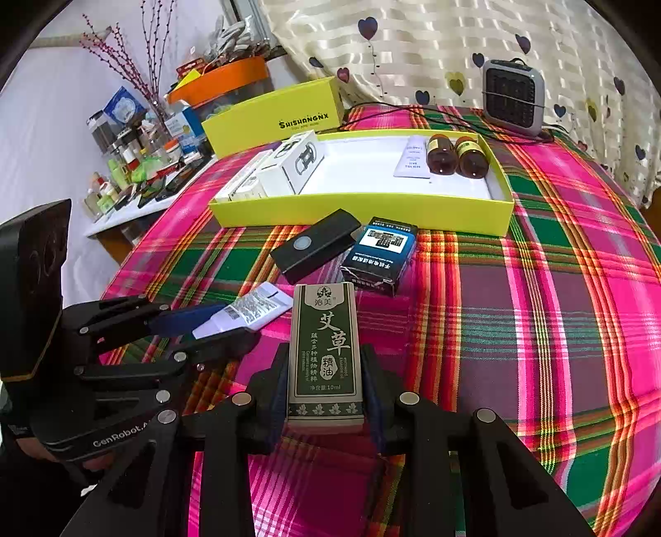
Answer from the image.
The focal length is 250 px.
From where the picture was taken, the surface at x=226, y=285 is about 8.1 in away.
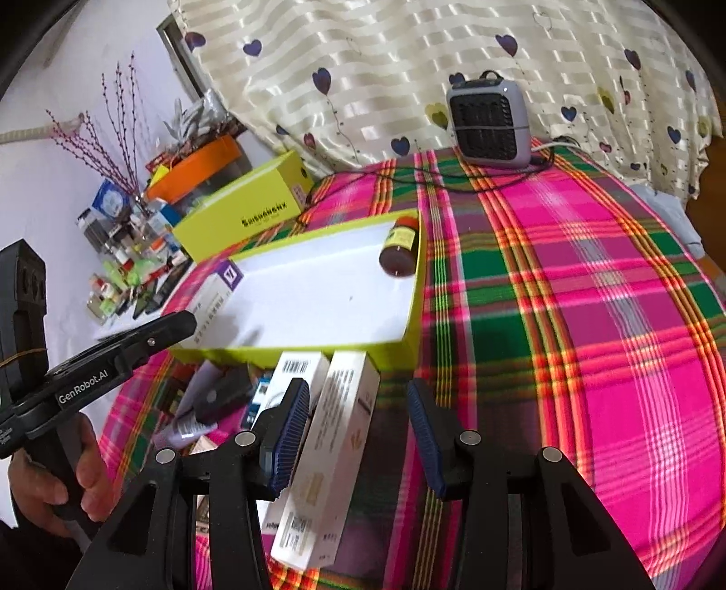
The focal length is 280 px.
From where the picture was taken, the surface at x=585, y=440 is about 4.0 in away.
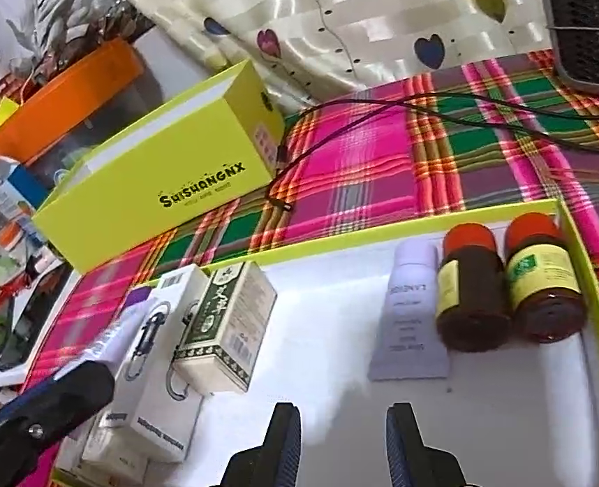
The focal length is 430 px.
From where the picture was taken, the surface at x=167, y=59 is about 26.4 in away.
